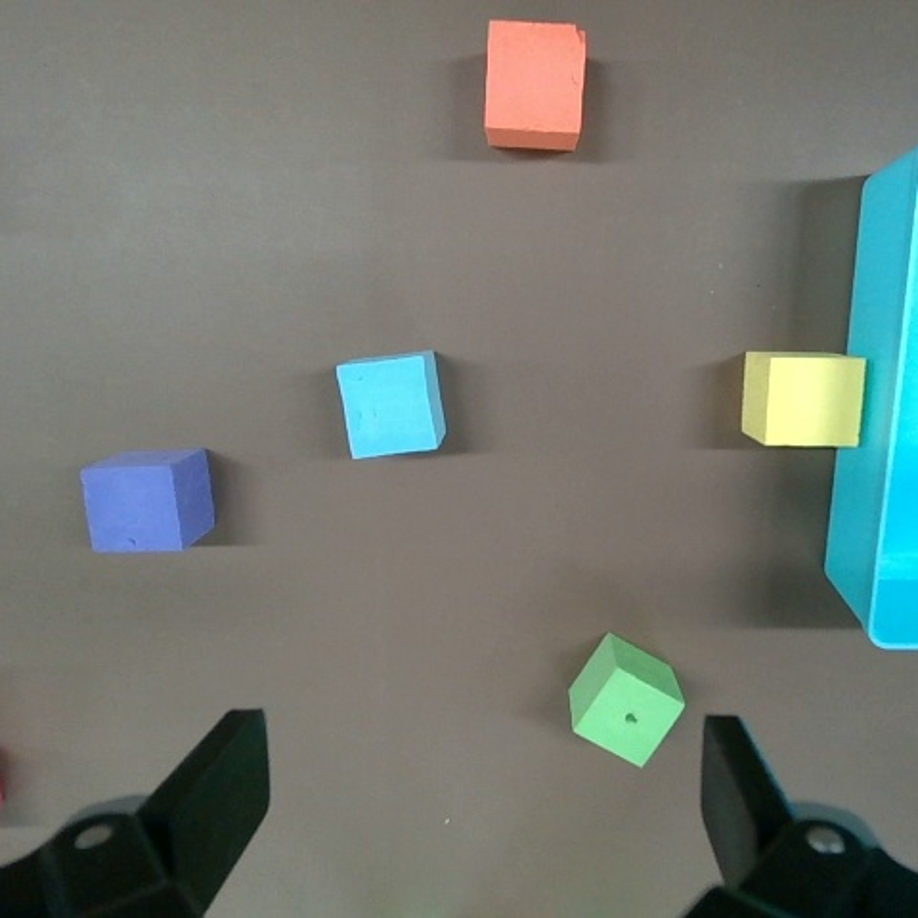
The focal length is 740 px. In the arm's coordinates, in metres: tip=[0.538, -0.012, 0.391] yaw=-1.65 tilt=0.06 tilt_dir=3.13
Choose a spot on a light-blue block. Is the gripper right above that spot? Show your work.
Light-blue block: at (389, 393)
Where the gripper would land: (517, 447)
Gap right in the picture ≈ -0.082 m
Gap up in the picture ≈ 0.047 m
Picture right, in the arm's axes = (cos(yaw), sin(yaw)) = (cos(-1.65), sin(-1.65)) = (-0.079, -0.997)
Picture up, in the arm's axes = (-sin(yaw), cos(yaw)) = (0.997, -0.079)
Move = gap right × picture right + gap up × picture up = -0.082 × (-0.079, -0.997) + 0.047 × (0.997, -0.079) = (0.053, 0.078) m
New position = tip + move = (0.538, -0.012) + (0.053, 0.078) = (0.591, 0.066) m
Length of the move = √(0.053² + 0.078²) = 0.094 m
Lined up (within 0.02 m)? 0.094 ≥ 0.02, so no
